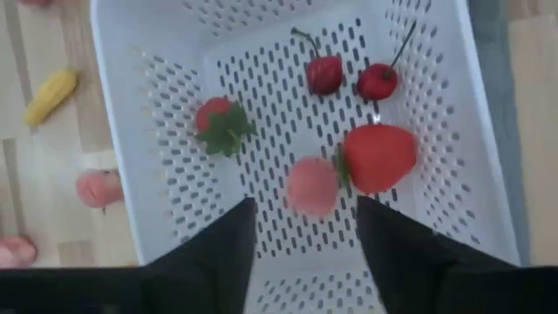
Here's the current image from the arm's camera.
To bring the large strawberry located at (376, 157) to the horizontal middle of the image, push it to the left.
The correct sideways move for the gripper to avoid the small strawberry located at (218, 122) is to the right.
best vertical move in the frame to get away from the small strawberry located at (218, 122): down
